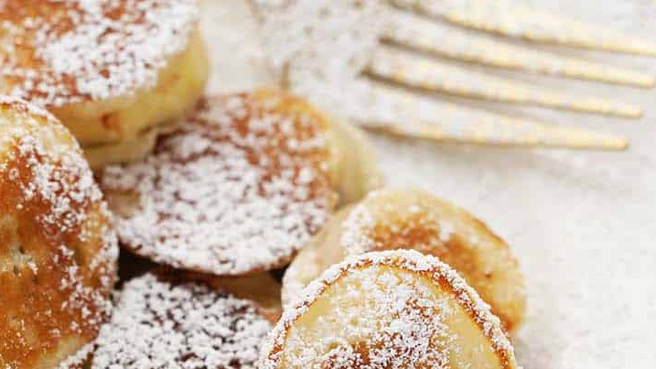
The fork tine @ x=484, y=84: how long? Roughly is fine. about 5 cm
